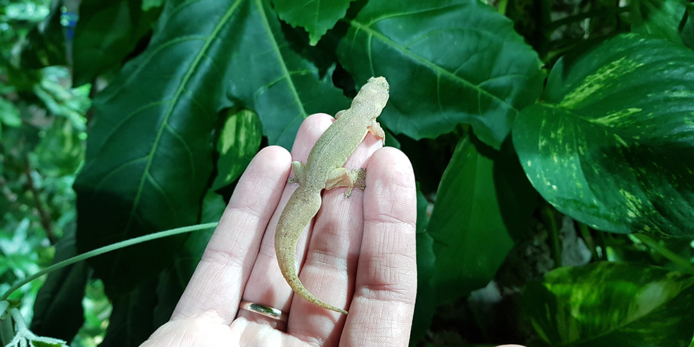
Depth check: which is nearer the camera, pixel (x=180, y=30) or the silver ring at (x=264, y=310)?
the silver ring at (x=264, y=310)
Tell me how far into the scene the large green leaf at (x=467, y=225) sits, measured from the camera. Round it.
20 centimetres
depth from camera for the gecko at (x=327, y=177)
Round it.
19 centimetres
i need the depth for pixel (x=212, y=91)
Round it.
21 centimetres
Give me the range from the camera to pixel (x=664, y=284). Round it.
18 centimetres
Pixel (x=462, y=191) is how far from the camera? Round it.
20 centimetres
